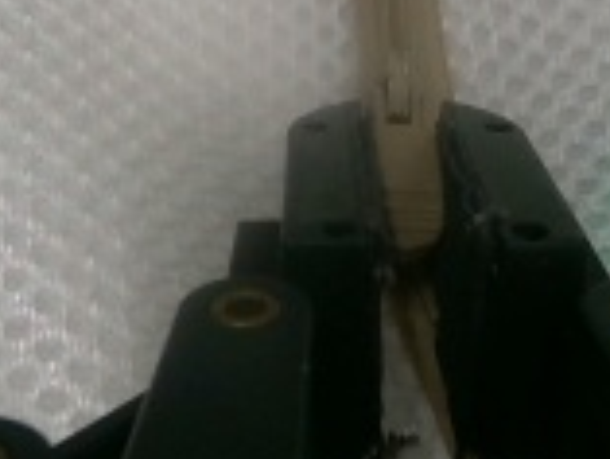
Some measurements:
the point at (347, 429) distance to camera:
3.0 inches
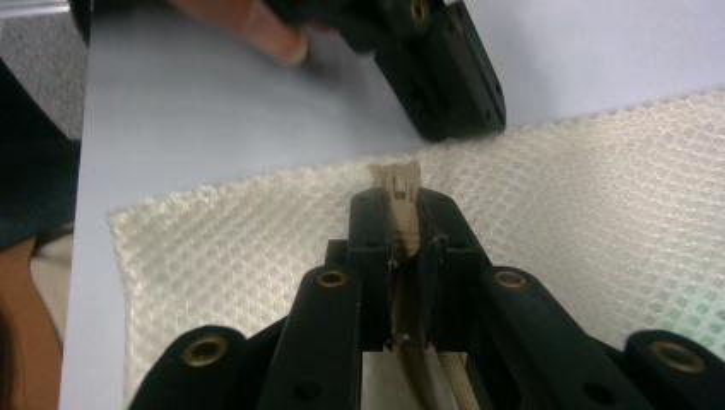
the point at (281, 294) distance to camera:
4.3 inches
